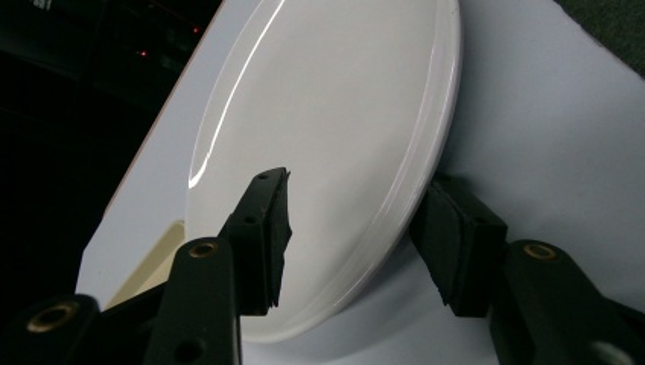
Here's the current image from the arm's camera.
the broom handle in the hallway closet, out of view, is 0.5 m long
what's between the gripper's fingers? the rim of a white plate
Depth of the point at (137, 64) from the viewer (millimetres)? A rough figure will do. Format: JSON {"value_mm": 1416}
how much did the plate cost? i can't tell its price from a photo.
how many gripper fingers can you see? two
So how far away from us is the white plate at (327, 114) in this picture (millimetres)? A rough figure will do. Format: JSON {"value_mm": 158}
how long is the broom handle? the broom handle is 0.5 m long.
